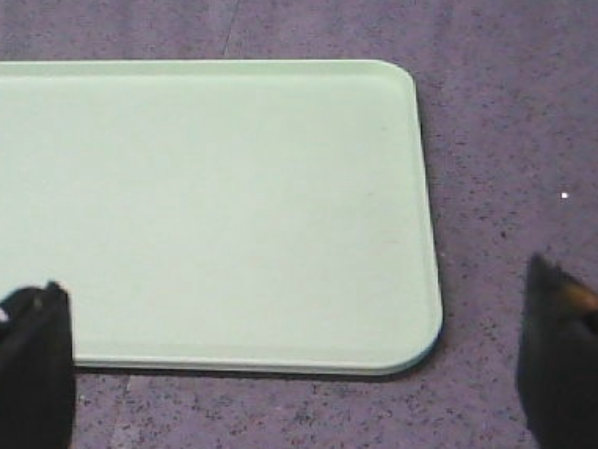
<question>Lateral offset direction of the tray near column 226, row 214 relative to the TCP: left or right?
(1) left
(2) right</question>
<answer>1</answer>
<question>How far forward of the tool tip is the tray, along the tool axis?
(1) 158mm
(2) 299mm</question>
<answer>2</answer>
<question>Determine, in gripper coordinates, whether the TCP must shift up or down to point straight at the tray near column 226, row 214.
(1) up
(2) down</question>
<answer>2</answer>
